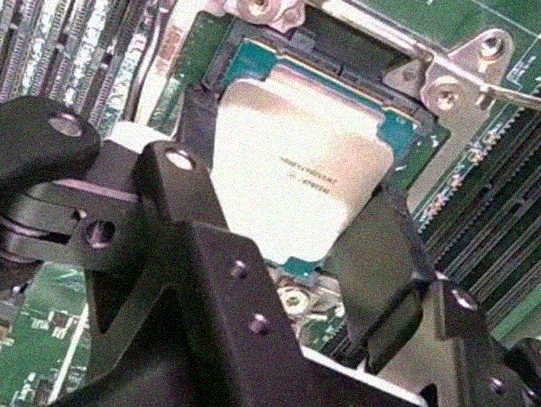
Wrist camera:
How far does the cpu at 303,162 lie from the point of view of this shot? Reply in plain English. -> That's 14.9 cm.
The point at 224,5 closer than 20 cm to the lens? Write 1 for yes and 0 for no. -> 1
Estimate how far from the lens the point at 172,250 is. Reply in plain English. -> 9.2 cm from the camera.
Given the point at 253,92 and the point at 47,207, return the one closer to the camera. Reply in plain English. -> The closer one is the point at 47,207.
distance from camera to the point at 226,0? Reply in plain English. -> 13.2 cm from the camera.
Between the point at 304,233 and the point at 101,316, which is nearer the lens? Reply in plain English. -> Pretty sure it's the point at 101,316.
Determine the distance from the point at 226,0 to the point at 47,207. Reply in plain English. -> It's about 6.0 cm.
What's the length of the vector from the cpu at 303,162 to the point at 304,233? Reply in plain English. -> Estimated: 2.1 cm.
